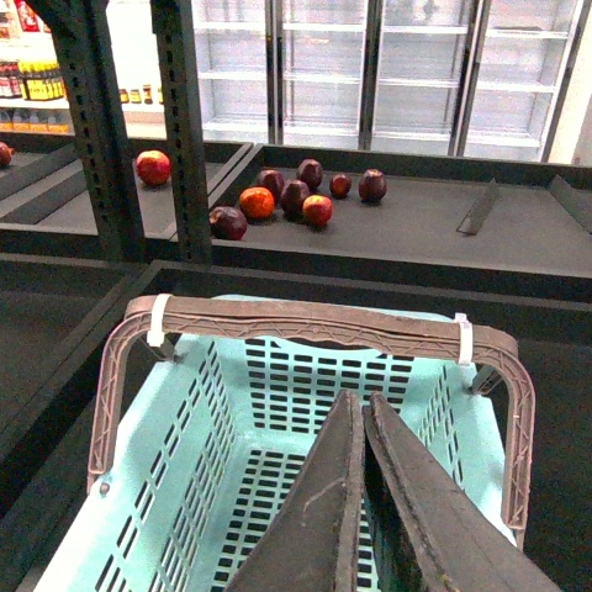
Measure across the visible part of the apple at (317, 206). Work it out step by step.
Physical size ≈ 7.6 cm
Opposite edges: (317, 195), (317, 226)
Size in pixels = 226 - 195 = 31 px
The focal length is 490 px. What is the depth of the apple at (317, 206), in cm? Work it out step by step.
Depth = focal length * physical size / size in pixels = 490 * 7.6 / 31 = 120.1 cm
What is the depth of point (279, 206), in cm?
132.1
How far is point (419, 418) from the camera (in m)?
0.521
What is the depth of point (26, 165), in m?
1.474
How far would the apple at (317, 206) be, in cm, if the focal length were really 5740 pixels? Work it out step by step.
Depth = focal length * physical size / size in pixels = 5740 * 7.6 / 31 = 1407.2 cm
